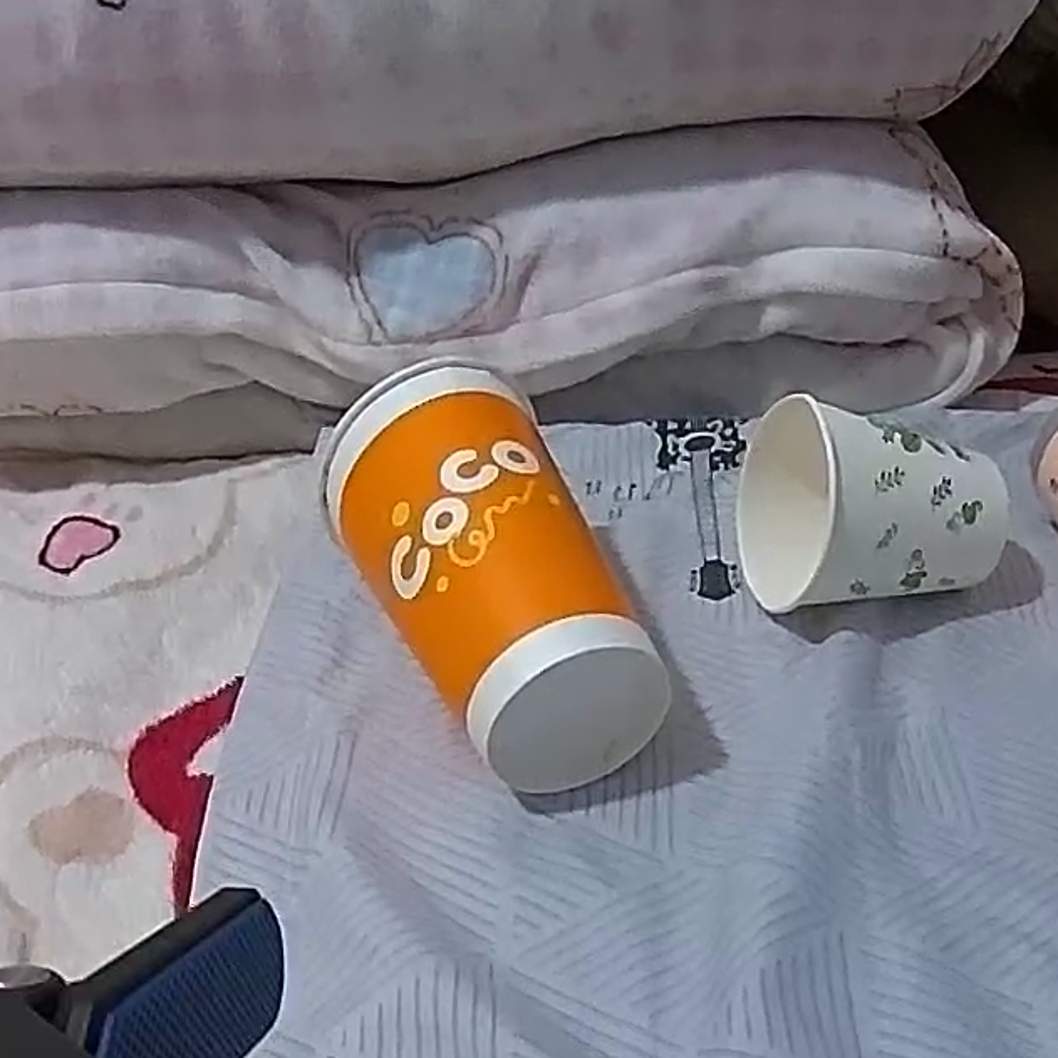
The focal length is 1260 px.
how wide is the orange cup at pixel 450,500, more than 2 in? yes
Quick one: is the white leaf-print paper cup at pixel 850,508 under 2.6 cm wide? no
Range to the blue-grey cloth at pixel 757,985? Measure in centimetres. Roughly 30.1 cm from the viewpoint.
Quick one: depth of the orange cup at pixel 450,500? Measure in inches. The depth is 14.5 in.
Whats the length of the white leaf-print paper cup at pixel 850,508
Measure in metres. It's 0.093 m long.
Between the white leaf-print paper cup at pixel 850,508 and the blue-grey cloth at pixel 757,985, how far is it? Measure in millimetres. Around 158 mm.
